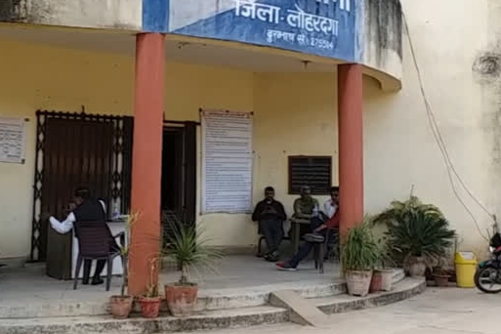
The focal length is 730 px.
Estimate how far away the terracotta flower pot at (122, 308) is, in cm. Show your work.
Edge pixels: (108, 306), (132, 306)
Physical size ≈ 23.4 cm
Size in pixels = 132 - 108 = 24 px
Depth = focal length · physical size / size in pixels = 730 · 23.4 / 24 = 711.8 cm
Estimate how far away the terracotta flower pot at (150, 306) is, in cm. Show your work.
Edge pixels: (137, 302), (161, 302)
Physical size ≈ 23.3 cm
Size in pixels = 161 - 137 = 24 px
Depth = focal length · physical size / size in pixels = 730 · 23.3 / 24 = 708.7 cm
